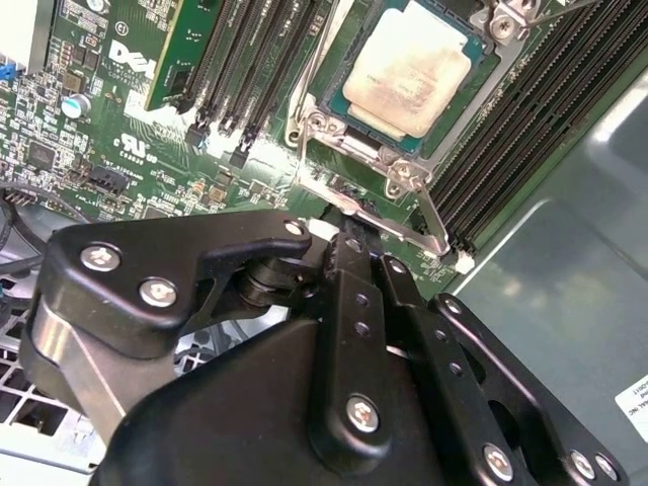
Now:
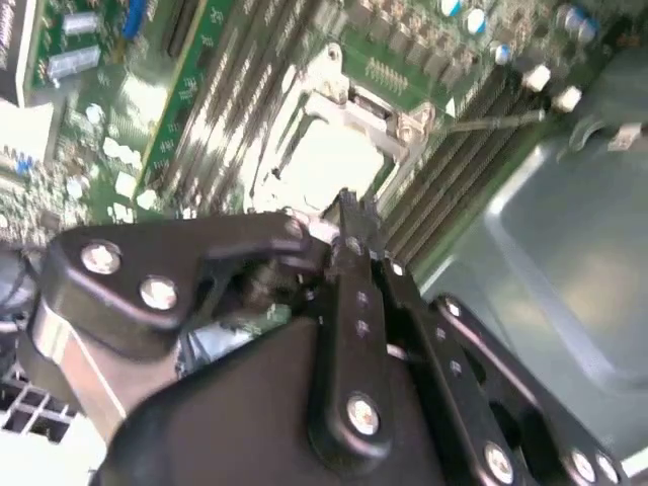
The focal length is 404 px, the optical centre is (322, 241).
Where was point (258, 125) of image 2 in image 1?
[309, 17]
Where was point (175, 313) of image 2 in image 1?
on the gripper
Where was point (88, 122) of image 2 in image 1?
[88, 12]
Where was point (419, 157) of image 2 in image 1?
[511, 64]
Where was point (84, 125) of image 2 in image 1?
[83, 19]
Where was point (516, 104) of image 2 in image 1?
out of view
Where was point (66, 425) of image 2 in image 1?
[62, 415]
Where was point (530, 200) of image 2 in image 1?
out of view
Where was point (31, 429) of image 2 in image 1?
[18, 419]
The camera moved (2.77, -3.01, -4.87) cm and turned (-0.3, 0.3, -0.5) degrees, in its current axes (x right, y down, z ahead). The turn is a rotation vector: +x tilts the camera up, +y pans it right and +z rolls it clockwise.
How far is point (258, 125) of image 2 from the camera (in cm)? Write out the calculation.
Match in image 1: (309, 17)
Lens distortion: small
Corrected for the turn = (309, 17) rotated by (0.3, -0.3, 0.5) degrees = (309, 14)
Parallax in y = 14 - 125 = -111 px
Pixels from centre = 14 - 241 = -227 px
Depth = (focal length * move down - pixels from centre * move ahead) / parallax = (404 * (-3.01) - (-227) * (-4.87)) / (-111) = (-1216.04 - 1105.49) / (-111) = -2321.53 / (-111) = 20.9 cm
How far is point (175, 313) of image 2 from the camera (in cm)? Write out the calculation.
Match in image 1: it moves with the camera, so can't triangulate
Depth ~ 6.8 cm
